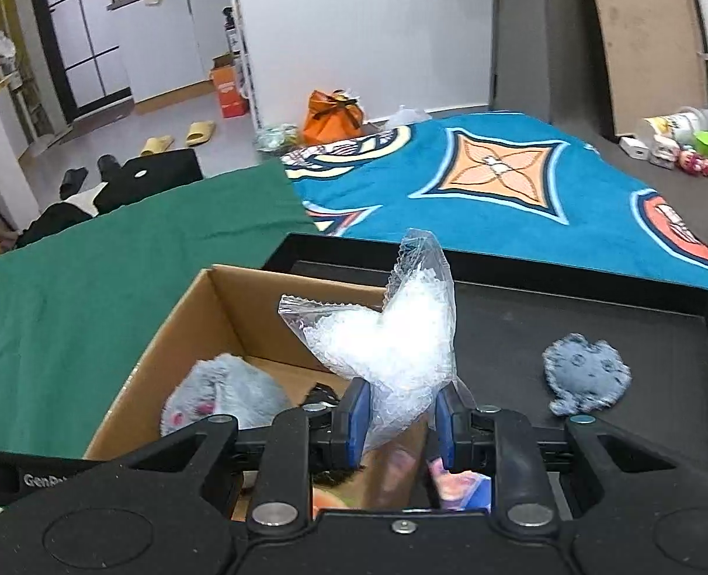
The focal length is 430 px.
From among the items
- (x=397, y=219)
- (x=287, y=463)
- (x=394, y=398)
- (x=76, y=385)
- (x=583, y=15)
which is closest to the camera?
(x=287, y=463)

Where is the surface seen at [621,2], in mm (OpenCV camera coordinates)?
(457, -513, 540)

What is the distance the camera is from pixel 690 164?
514 millimetres

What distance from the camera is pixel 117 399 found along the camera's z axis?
21.7 cm

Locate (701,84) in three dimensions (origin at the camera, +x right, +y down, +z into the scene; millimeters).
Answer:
(704, -428, 615)

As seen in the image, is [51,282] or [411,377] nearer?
[411,377]

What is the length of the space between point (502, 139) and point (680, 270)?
312mm

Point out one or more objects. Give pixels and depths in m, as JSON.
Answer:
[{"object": "small grey-blue plush", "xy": [587, 372], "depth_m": 0.266}, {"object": "blue patterned blanket", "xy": [509, 180], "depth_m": 0.488}, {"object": "black tray", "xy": [655, 320], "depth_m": 0.301}, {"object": "blue packet", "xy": [459, 486], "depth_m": 0.230}]

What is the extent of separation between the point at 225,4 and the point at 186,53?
36.4cm

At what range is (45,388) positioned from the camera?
0.360 m

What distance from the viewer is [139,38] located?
2.001 meters

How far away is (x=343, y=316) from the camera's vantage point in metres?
0.150

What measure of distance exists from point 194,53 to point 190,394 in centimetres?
253.3

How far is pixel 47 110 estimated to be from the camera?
91.55 inches

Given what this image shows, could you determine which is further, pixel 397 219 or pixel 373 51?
pixel 373 51

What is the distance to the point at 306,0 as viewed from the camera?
1185 mm

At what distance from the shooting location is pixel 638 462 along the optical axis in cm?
6.7

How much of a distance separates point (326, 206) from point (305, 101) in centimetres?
107.0
